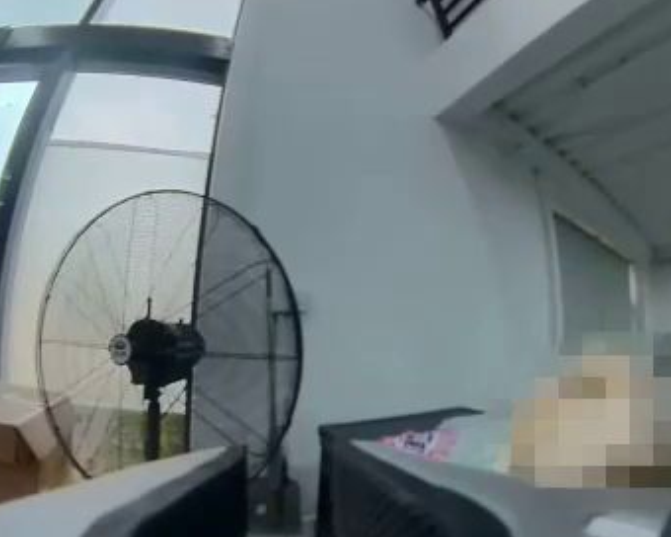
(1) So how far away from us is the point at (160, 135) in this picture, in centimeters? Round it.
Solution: 130
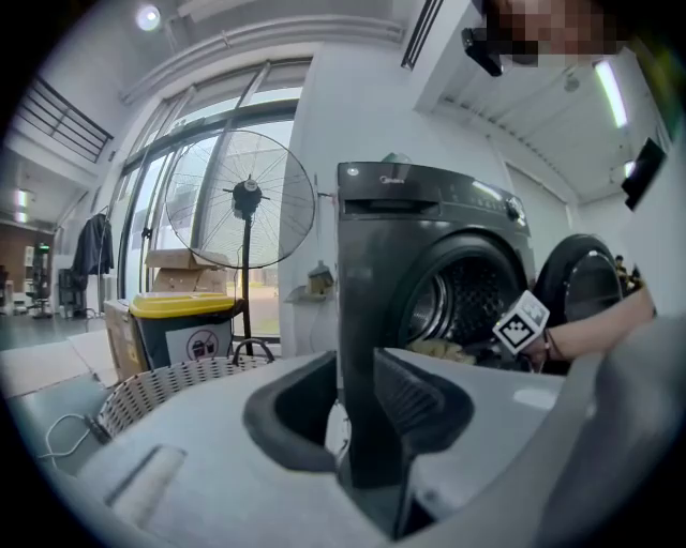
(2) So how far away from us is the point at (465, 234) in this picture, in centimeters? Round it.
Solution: 29
